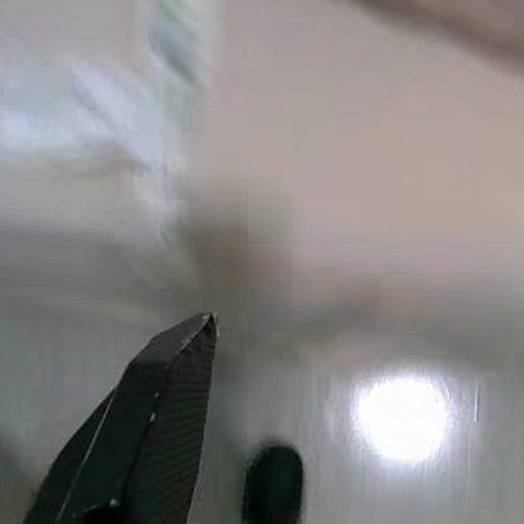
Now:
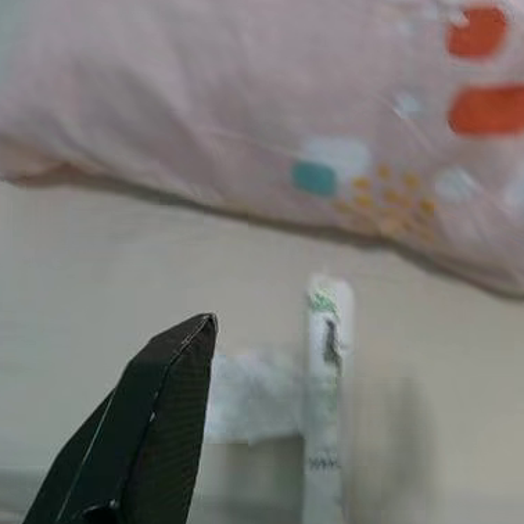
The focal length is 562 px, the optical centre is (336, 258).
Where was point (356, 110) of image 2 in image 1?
out of view
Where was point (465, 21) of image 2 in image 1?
out of view
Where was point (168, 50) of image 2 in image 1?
out of view
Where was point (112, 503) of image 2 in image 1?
on the gripper
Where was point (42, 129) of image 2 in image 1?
out of view
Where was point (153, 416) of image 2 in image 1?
on the gripper
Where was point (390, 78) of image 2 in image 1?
out of view
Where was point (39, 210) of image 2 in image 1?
out of view
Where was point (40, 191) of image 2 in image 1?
out of view
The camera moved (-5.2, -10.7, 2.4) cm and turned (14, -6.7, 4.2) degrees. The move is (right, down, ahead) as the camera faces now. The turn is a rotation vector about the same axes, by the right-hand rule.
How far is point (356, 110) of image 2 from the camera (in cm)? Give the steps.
In image 1: out of view, so can't triangulate
Estimated depth ~ 27.0 cm
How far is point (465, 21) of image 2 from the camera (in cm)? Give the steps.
In image 1: out of view, so can't triangulate
Estimated depth ~ 24.1 cm
